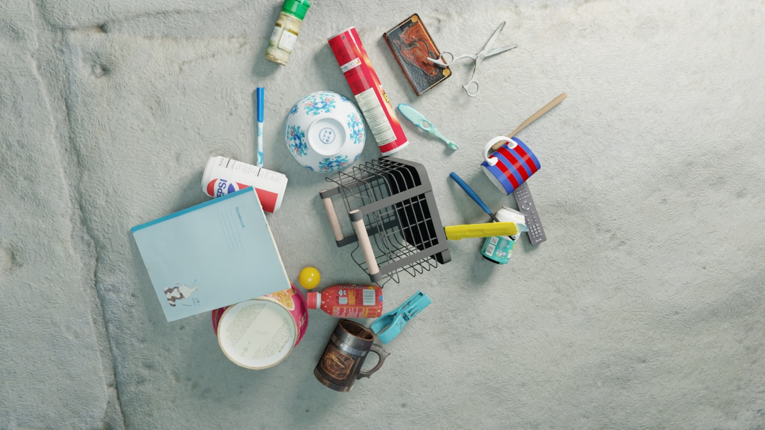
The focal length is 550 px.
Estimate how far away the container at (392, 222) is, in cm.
89.3
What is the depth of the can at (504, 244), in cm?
102.1
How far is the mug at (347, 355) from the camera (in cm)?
101.9
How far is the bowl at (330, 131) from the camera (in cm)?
92.6
